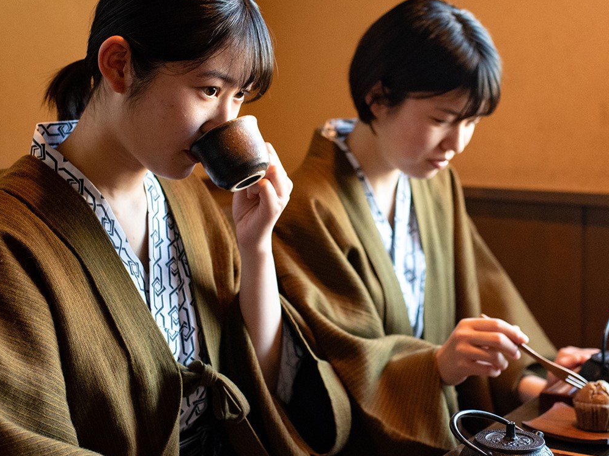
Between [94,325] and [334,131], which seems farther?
[334,131]

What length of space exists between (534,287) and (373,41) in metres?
1.19

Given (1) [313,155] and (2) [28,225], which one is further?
(1) [313,155]

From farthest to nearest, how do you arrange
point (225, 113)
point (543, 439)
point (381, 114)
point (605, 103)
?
point (605, 103)
point (381, 114)
point (225, 113)
point (543, 439)

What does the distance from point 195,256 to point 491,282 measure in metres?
0.98

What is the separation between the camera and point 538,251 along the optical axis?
112 inches

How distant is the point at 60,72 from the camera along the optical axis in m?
1.60

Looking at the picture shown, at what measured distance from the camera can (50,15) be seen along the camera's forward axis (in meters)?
2.66

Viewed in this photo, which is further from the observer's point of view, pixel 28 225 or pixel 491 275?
pixel 491 275

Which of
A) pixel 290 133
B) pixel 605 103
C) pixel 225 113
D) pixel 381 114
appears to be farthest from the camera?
pixel 290 133

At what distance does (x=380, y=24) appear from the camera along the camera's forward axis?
200cm

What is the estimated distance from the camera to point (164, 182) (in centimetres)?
169

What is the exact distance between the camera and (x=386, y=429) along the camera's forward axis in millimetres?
1714

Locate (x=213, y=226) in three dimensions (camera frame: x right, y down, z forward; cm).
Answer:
(-17, 0, 176)

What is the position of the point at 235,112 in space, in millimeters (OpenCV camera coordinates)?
(-105, -180, 1455)

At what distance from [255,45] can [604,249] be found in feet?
5.39

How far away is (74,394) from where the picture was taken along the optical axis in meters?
1.35

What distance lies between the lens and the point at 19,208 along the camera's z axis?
1.40 meters

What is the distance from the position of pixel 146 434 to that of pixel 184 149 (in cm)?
44

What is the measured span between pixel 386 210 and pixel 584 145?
858 millimetres

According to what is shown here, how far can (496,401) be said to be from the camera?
81.9 inches

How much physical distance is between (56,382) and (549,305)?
1904 millimetres

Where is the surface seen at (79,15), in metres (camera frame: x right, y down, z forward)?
(-0.62, -0.59, 2.65)
